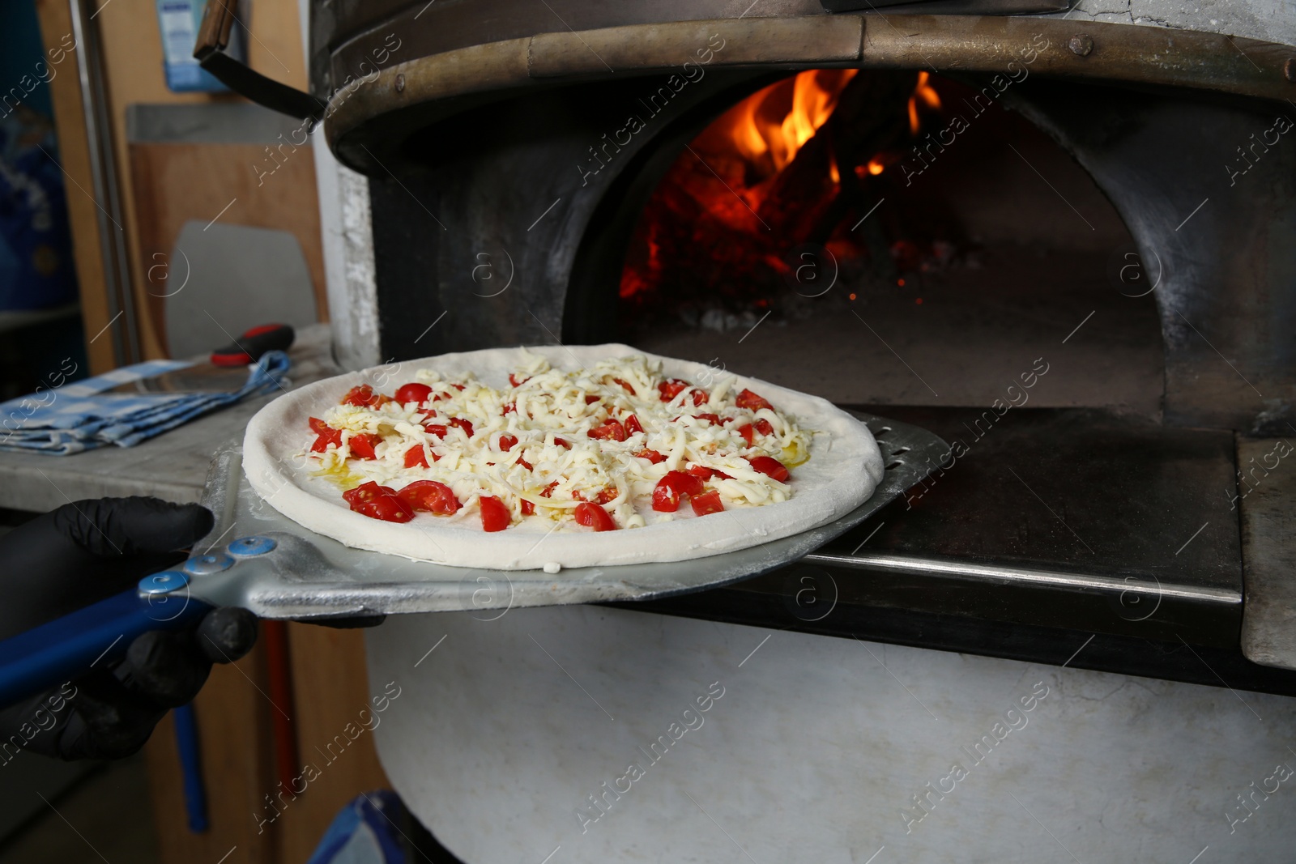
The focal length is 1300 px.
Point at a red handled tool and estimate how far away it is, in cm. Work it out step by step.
Pixel: (254, 345)
Edges: (211, 362), (292, 329)
Apparent size = √((292 - 211)² + (362 - 329)²) = 87 px
Real size ≈ 7.1 cm
Distance = focal length × real size / apparent size = 1300 × 7.1 / 87 = 106.1 cm
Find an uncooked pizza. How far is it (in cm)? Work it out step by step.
Pixel: (555, 459)
Edges: (244, 453), (881, 469)
Apparent size = √((881 - 244)² + (469 - 453)²) = 637 px
Real size ≈ 31.0 cm
Distance = focal length × real size / apparent size = 1300 × 31.0 / 637 = 63.3 cm
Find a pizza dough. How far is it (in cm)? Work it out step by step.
Pixel: (544, 546)
Edges: (244, 469), (876, 479)
Apparent size = √((876 - 244)² + (479 - 469)²) = 632 px
Real size ≈ 28.4 cm
Distance = focal length × real size / apparent size = 1300 × 28.4 / 632 = 58.4 cm
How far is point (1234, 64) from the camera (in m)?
0.633
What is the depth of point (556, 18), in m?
0.710
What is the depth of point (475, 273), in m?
0.905
